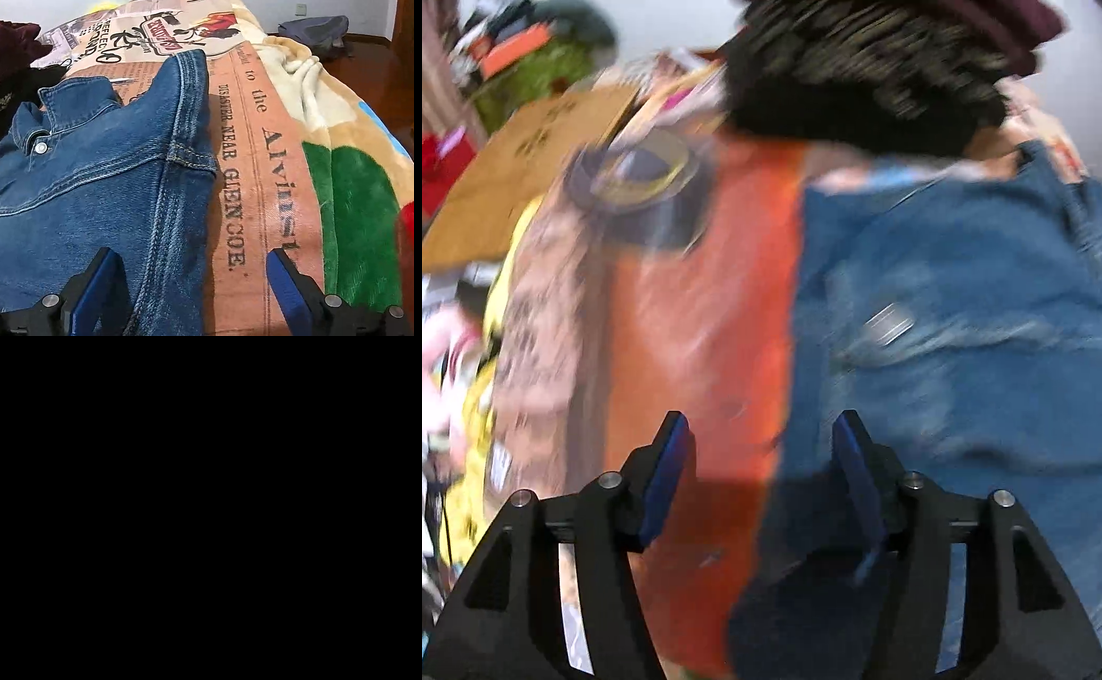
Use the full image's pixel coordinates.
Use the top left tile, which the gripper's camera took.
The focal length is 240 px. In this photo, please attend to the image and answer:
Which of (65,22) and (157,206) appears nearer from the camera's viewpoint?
(157,206)

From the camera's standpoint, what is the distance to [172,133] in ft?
0.428

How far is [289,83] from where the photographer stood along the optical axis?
0.760 ft

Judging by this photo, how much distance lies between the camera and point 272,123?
6.68 inches

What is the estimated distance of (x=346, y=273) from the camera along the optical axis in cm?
11.0

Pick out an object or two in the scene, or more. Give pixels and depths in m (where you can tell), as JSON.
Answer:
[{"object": "printed bed blanket", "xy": [259, 152], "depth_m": 0.151}, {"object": "blue denim jacket", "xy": [88, 191]}]

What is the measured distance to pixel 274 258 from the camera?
100 mm

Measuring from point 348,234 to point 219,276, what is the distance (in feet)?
0.271

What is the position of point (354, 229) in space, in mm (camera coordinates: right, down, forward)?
(93, 36, 125)

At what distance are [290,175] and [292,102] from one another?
89 mm

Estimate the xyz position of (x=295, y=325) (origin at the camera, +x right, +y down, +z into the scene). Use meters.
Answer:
(0.034, 0.056, 0.069)

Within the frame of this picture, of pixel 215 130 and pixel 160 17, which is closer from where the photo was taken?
pixel 215 130

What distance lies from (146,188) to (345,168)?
140 millimetres

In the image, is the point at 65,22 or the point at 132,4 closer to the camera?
the point at 132,4

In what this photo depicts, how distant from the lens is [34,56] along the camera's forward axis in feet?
1.064

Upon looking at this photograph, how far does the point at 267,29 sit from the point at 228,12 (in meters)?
1.064

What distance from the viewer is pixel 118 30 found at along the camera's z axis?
55.6 cm

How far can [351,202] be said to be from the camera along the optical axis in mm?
138
